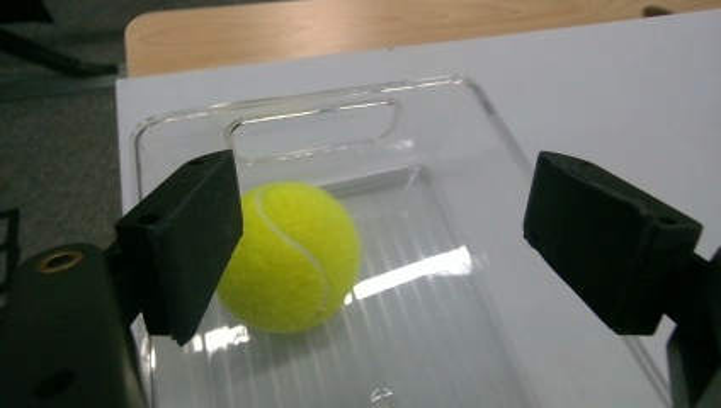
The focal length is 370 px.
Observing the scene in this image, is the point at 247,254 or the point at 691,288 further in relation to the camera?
the point at 247,254

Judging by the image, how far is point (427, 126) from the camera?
0.264 meters

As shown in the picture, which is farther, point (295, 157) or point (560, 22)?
point (560, 22)

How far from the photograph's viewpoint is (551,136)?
278mm

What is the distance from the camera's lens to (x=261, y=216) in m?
0.152

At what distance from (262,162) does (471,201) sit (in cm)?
13.4

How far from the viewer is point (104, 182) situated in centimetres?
95.6

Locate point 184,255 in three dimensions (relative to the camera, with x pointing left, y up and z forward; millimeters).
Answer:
(35, -10, 74)

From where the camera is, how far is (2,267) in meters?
0.817

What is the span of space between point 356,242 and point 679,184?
0.853 ft

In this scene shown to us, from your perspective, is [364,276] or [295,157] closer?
[364,276]

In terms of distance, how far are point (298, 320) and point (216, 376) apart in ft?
0.165

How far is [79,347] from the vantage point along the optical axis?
0.050 meters

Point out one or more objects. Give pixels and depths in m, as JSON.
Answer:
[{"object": "tray floor", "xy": [442, 339], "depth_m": 0.191}]

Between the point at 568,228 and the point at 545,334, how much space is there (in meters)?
0.142

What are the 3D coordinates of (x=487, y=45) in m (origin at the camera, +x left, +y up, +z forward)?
(-0.111, 0.140, 0.323)

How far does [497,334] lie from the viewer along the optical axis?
0.645 ft

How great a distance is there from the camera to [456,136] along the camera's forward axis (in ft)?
0.863
